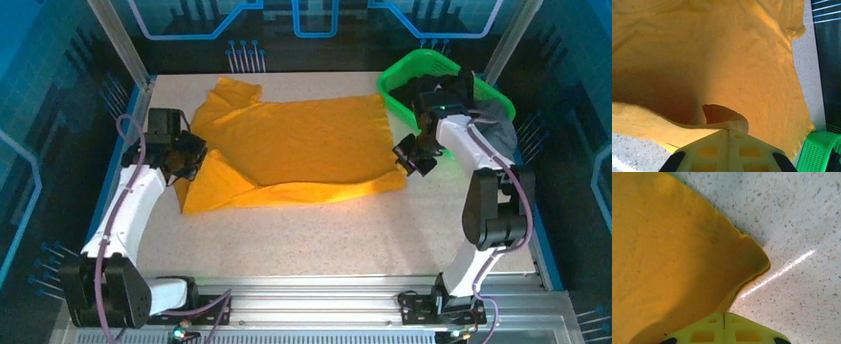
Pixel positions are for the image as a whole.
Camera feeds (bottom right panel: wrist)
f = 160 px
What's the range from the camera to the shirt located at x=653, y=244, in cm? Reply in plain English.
The shirt located at x=653, y=244 is at a depth of 17.7 centimeters.
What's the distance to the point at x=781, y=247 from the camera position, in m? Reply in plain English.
In camera coordinates, the point at x=781, y=247 has a depth of 0.150 meters.
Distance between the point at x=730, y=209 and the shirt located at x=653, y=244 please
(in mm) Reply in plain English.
The distance from the point at x=730, y=209 to the shirt located at x=653, y=244 is 97 millimeters.
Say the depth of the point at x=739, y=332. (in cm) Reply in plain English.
The point at x=739, y=332 sits 7.0 centimeters from the camera.
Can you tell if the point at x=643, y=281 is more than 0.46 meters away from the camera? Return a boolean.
False
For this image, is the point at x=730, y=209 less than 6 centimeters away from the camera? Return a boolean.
False
